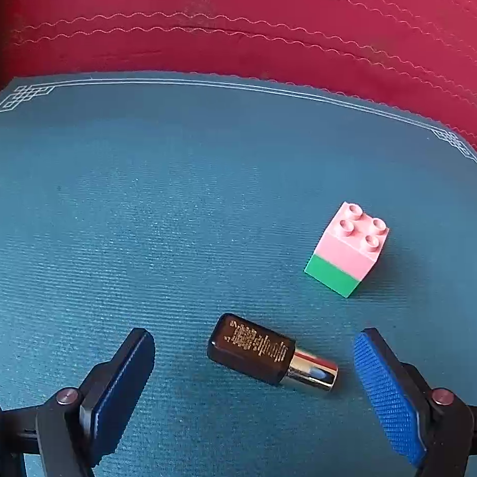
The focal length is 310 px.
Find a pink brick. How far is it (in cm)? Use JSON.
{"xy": [352, 243], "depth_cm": 15.7}
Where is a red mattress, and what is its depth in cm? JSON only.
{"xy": [456, 18], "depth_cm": 39.7}
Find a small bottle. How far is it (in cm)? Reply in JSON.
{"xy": [241, 344], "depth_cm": 13.1}
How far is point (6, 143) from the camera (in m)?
0.226
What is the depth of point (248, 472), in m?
0.110
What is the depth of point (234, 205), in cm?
21.7
